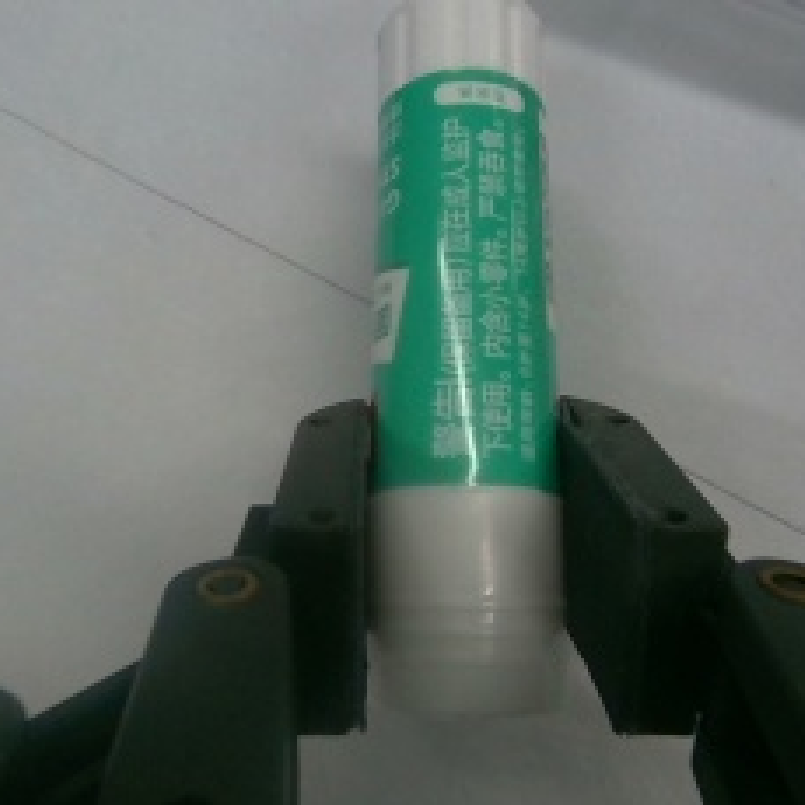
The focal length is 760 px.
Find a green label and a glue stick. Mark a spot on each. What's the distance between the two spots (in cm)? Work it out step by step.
Green label: pixel (463, 330), depth ≈ 8.0 cm
Glue stick: pixel (463, 502), depth ≈ 7.7 cm
Gap across the image ≈ 1.8 cm
Depth gap = 8.0 − 7.7 = 0.3 cm
Distance = √(gap across the image² + depth gap²) = √(1.8² + 0.3²) = 1.8 cm
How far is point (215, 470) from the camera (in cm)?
13.2
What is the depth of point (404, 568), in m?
0.08
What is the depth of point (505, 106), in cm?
8.7
